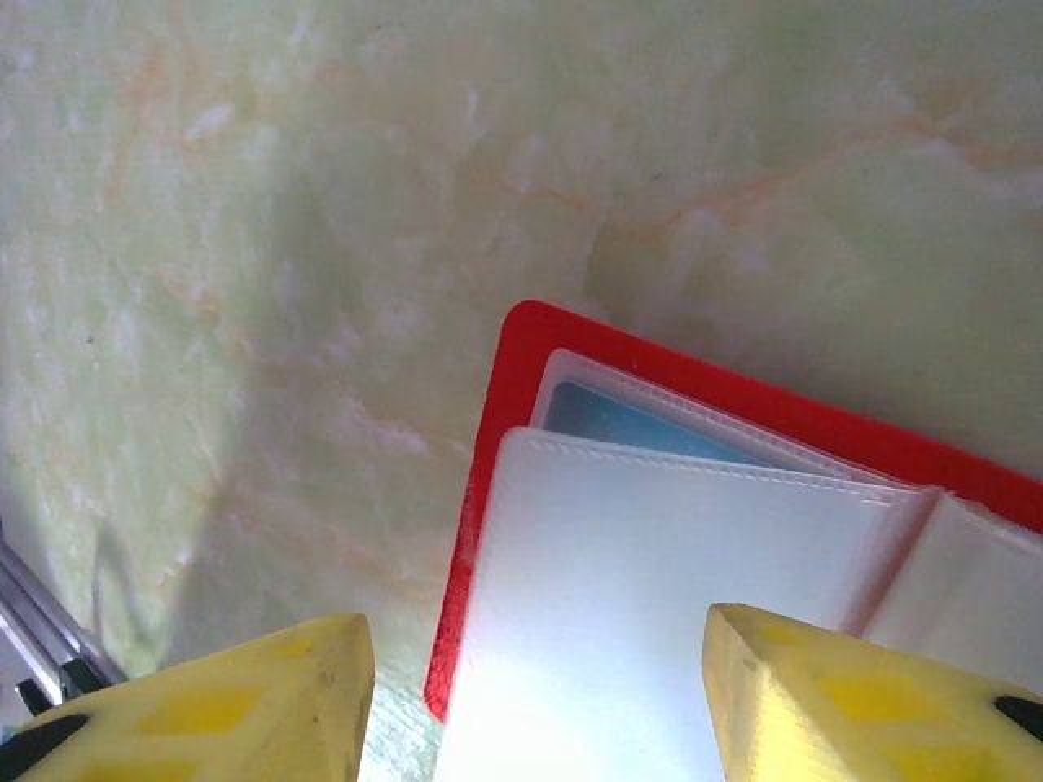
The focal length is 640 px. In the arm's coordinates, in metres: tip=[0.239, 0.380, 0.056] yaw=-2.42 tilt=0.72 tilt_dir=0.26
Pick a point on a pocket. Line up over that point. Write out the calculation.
Pocket: at (652, 603)
Going straight down, the gripper lands at: (647, 565)
Offset right in the image ~ 0.000 m
Offset up in the image ~ -0.007 m
Image right, in the arm's axes = (cos(yaw), sin(yaw)) = (cos(-2.42), sin(-2.42)) = (-0.751, -0.661)
Image up, in the arm's axes = (-sin(yaw), cos(yaw)) = (0.661, -0.751)
Move = offset right * image right + offset up * image up = 0.000 * (-0.751, -0.661) + (-0.007) * (0.661, -0.751) = (-0.005, 0.005) m
New position = tip + move = (0.239, 0.380) + (-0.005, 0.005) = (0.234, 0.385) m
Length of the move = sqrt((-0.005)**2 + 0.005**2) = 0.007 m
Lined up already (within 0.02 m)? 0.007 < 0.02, so yes
